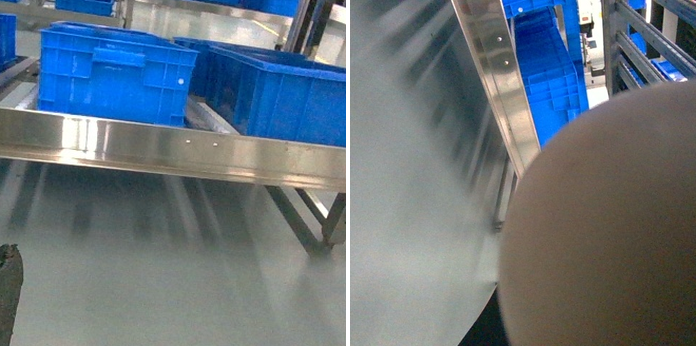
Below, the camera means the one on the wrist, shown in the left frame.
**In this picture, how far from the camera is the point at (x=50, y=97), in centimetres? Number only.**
86.4

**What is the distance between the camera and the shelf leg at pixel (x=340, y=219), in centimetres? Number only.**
117.6

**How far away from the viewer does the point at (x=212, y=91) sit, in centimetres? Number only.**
125.8

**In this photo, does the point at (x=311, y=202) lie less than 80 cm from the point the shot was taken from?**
No.

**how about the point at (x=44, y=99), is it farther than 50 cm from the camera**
Yes.

